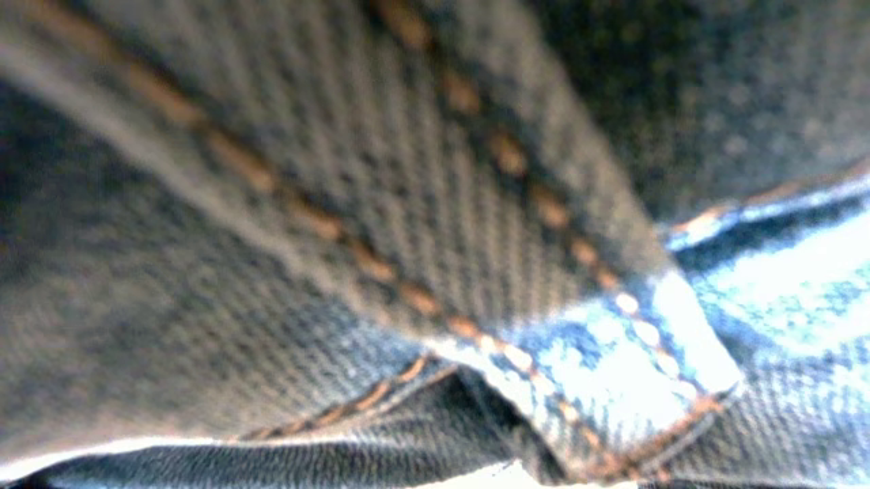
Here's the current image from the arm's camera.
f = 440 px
Relative to the hand, does the denim @ [548, 294] fall on the left or right?
right

What is the depth value of the denim @ [548, 294] in centimeters?
about 7 centimeters

